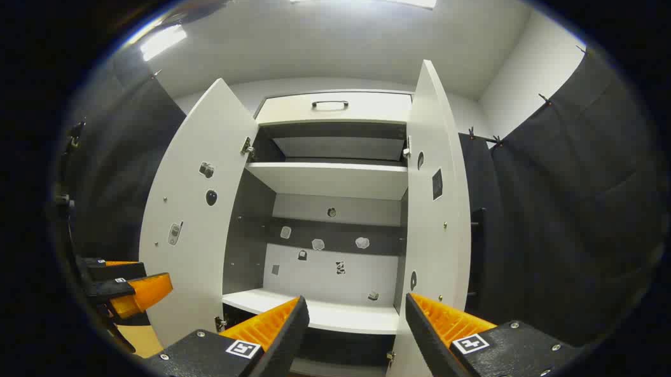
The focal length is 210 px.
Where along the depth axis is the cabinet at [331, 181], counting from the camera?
around 643 millimetres
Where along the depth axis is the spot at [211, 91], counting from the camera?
around 368 millimetres
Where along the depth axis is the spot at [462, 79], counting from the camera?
around 1634 millimetres
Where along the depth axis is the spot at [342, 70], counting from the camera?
around 1988 millimetres
